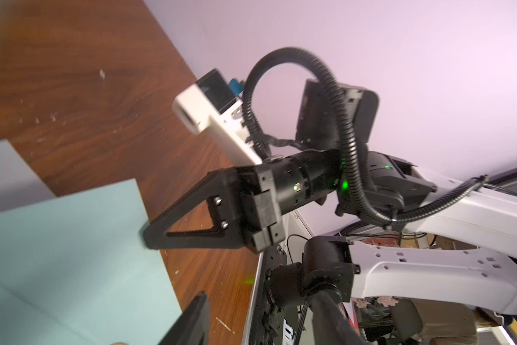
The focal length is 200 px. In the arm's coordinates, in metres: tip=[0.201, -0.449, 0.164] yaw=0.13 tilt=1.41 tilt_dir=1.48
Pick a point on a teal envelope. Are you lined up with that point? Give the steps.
Teal envelope: pixel (67, 250)
Where the gripper would land if lowered vertically: (111, 341)
Error right in the picture ≈ -0.060 m
Error up in the picture ≈ 0.036 m
Picture right, in the arm's axes = (cos(yaw), sin(yaw)) = (cos(0.13), sin(0.13)) = (0.992, 0.130)
Picture up, in the arm's axes = (-sin(yaw), cos(yaw)) = (-0.130, 0.992)
Move = error right * picture right + error up * picture up = -0.060 * (0.992, 0.130) + 0.036 * (-0.130, 0.992) = (-0.064, 0.028) m
Target = tip + move = (0.201, -0.449) + (-0.064, 0.028) = (0.137, -0.421) m
Distance to move = sqrt((-0.064)^2 + 0.028^2) = 0.070 m
Lined up (within 0.02 m)? 0.070 >= 0.02, so no
